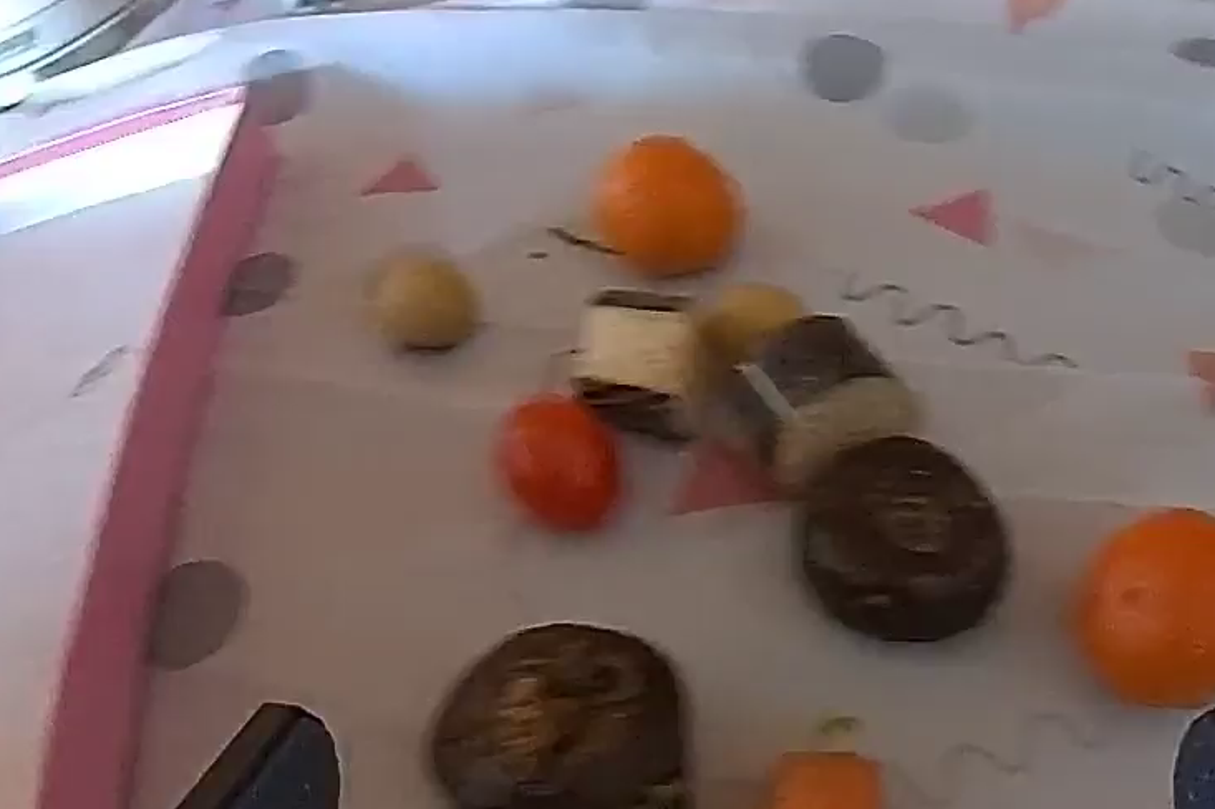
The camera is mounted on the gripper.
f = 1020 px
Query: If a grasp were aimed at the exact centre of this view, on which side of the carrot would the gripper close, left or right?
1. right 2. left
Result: 2
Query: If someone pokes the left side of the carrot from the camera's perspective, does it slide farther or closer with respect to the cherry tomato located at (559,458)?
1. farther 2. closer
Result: 1
